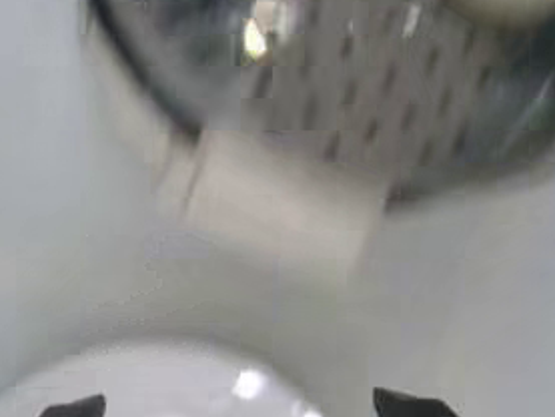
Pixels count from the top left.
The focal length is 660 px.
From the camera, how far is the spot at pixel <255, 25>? 0.338 metres
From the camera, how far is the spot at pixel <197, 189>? 0.273 metres
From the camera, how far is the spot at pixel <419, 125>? 0.365 metres
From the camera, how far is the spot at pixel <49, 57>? 0.449 metres
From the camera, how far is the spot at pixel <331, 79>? 0.350 metres
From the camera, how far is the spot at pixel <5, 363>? 0.419 metres
